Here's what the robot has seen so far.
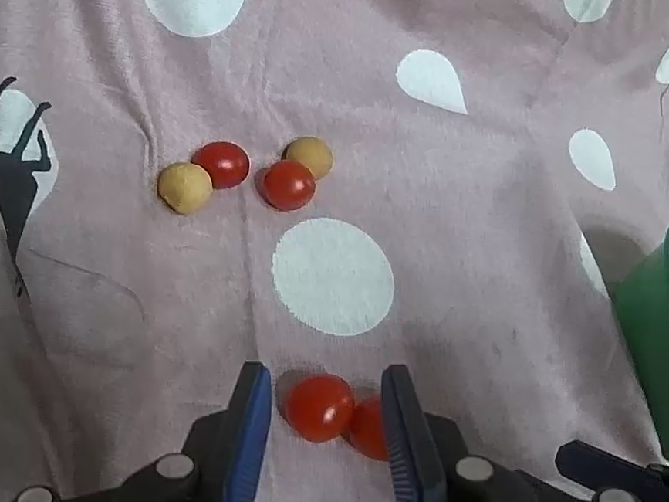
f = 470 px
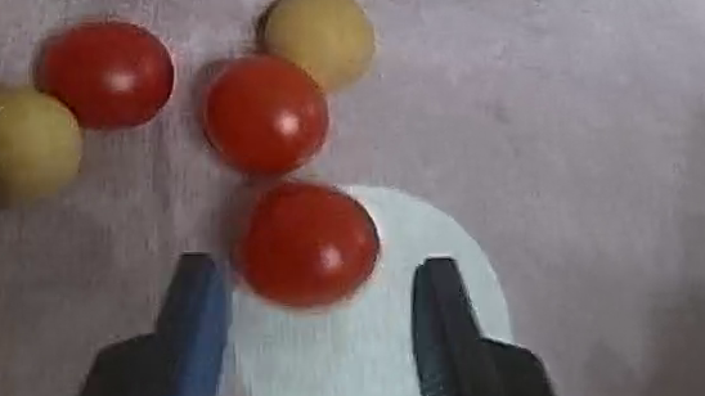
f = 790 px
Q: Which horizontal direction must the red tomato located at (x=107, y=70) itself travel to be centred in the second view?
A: right
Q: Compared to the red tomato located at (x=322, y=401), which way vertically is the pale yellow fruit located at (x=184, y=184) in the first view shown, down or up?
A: up
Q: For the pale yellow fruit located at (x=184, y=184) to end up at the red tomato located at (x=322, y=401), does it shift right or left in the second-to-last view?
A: right
